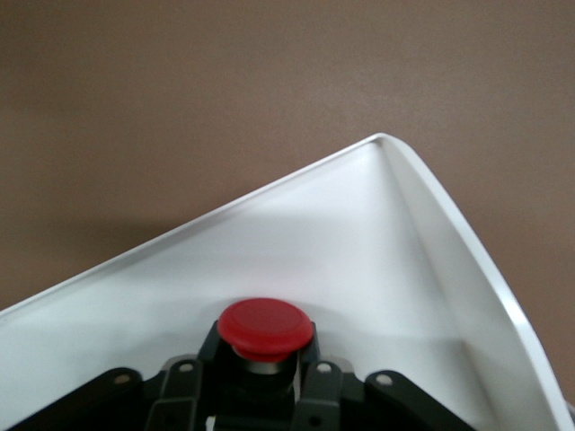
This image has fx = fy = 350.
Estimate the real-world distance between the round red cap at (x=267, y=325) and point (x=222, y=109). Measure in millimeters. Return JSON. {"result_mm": 213}
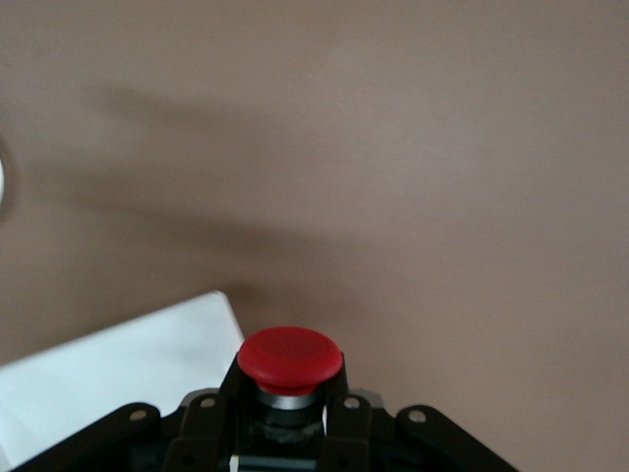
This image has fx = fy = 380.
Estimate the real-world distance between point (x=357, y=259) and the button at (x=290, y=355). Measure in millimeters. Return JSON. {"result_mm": 255}
